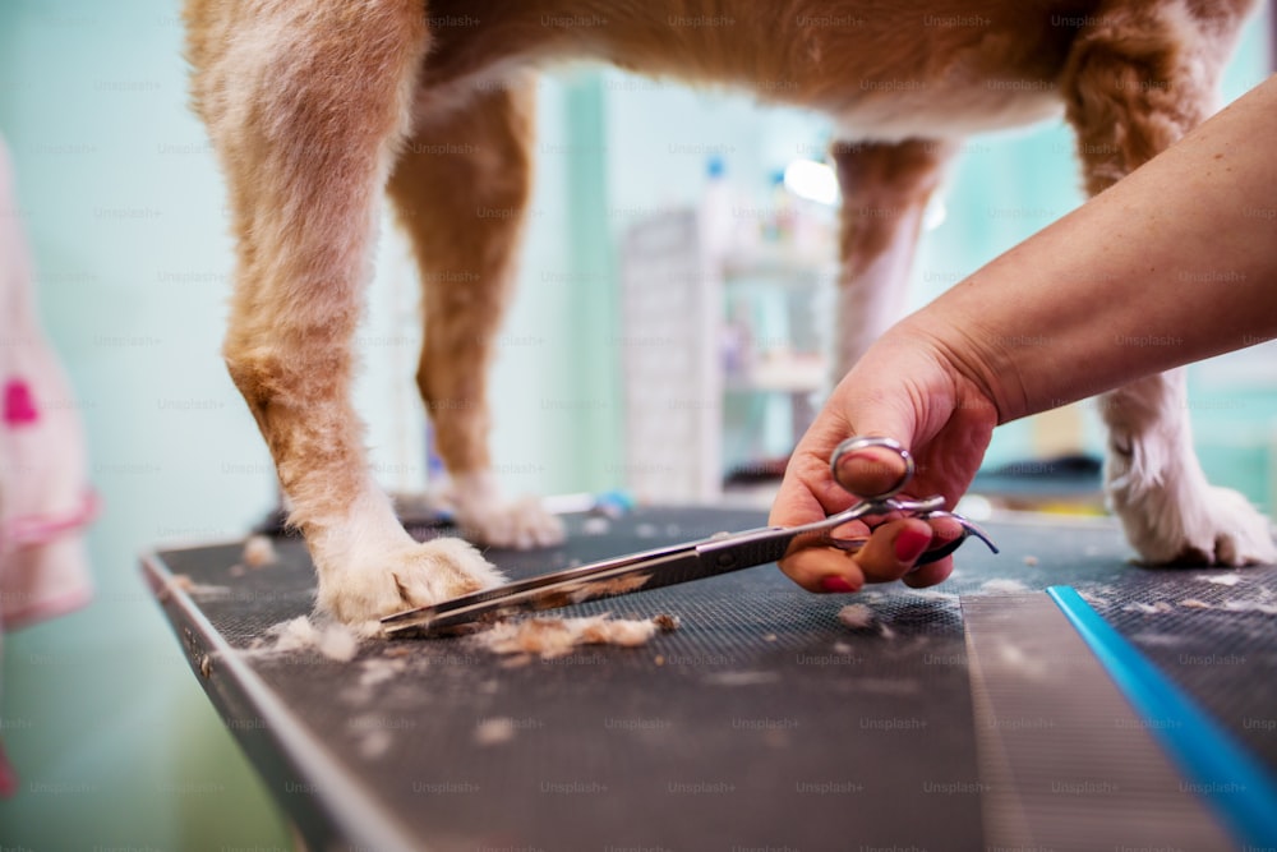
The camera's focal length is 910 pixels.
Check whether the scissor handle ring near (866,445) lies at a greater depth than the spot at (226,109). True or false?
false
What's the distance from my viewpoint to the scissors near (688,560)? In centimetres, please. Round it.
31 cm
Estimate how far the spot at (226,109) lies from the scissors near (688,560) in the physical scene. In centimetres, please. Round it.
29 cm
